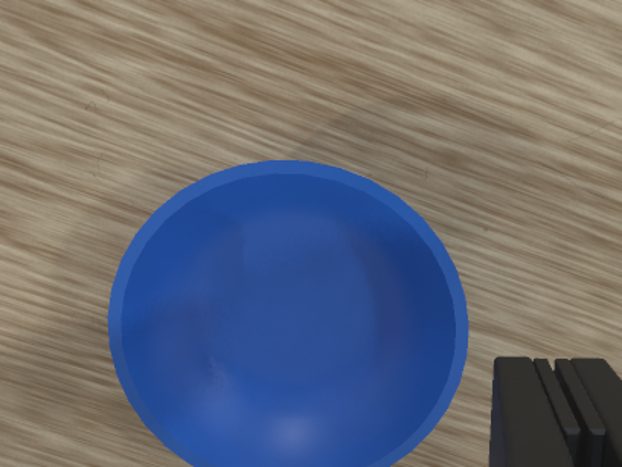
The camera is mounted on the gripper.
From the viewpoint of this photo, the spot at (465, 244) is 177 mm away.
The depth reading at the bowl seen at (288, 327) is 183 mm.
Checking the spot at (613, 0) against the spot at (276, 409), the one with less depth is the spot at (613, 0).
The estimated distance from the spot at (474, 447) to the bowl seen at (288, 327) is 63 mm.
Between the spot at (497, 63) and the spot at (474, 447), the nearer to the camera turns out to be the spot at (497, 63).
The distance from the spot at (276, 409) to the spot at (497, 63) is 104 mm.
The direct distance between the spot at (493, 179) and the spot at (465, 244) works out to 18 mm.
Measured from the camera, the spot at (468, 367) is 187 mm away.
